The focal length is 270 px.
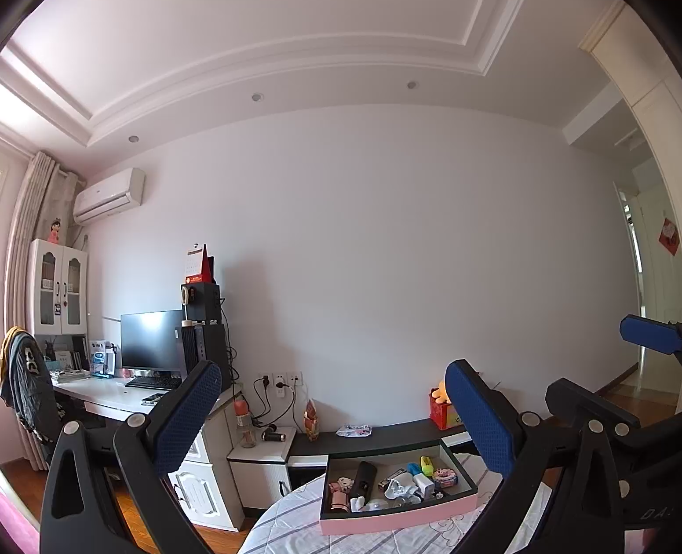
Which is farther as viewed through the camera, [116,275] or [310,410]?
[116,275]

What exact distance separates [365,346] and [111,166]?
108.00 inches

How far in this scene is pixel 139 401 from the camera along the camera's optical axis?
3.209ft

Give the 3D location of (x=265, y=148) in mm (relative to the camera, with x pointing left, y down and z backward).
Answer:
(522, -910, -1707)

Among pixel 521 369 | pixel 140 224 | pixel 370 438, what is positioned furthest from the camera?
pixel 140 224

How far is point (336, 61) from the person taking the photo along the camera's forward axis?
1.316 meters

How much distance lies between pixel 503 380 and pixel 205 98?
9.124ft

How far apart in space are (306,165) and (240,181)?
0.456 meters

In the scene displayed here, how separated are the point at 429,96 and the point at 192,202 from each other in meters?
1.926

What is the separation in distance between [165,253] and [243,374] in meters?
0.986

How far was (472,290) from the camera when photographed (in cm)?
156.3

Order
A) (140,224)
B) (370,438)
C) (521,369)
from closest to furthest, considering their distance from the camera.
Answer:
1. (370,438)
2. (521,369)
3. (140,224)

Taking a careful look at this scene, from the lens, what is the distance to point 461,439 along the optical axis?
1.079 metres

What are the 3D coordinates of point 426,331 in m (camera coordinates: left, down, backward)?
(-0.504, 0.320, -1.520)

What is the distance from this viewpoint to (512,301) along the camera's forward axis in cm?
155.5

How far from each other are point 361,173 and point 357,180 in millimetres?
60

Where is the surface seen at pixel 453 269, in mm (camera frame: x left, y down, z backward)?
(-696, -47, -1583)

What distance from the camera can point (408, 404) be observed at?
1.448 m

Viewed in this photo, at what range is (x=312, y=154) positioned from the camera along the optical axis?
1.695 meters

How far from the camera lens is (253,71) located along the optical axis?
4.300ft

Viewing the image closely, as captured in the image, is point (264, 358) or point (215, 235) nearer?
point (264, 358)

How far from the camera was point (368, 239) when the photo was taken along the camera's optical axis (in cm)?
160.4

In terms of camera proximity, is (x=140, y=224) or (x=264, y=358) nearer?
(x=264, y=358)
